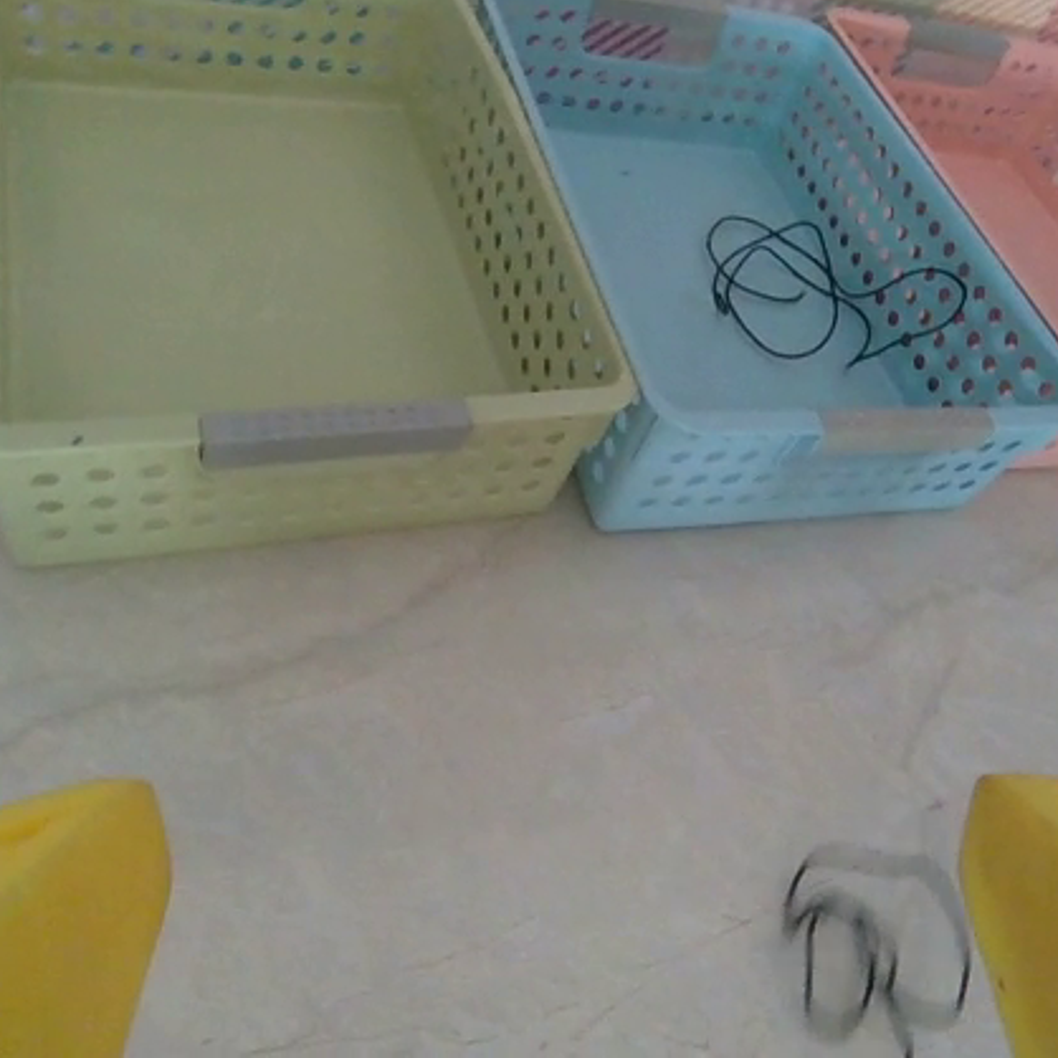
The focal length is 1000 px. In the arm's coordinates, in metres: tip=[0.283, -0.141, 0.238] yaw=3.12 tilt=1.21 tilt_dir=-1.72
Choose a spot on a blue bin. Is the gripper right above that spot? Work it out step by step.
Blue bin: at (722, 477)
Spot straight below the gripper: below the picture
Gap right in the picture ≈ 0.119 m
Gap up in the picture ≈ 0.209 m
Picture right, in the arm's axes = (cos(yaw), sin(yaw)) = (cos(3.12), sin(3.12)) = (-1.000, 0.022)
Picture up, in the arm's axes = (-sin(yaw), cos(yaw)) = (-0.022, -1.000)
Move = gap right · picture right + gap up · picture up = 0.119 · (-1.000, 0.022) + 0.209 · (-0.022, -1.000) = (-0.124, -0.206) m
Target = tip + move = (0.283, -0.141) + (-0.124, -0.206) = (0.159, -0.347) m
Length of the move = √((-0.124)² + (-0.206)²) = 0.240 m
Lined up (within 0.02 m)? 0.240 ≥ 0.02, so no
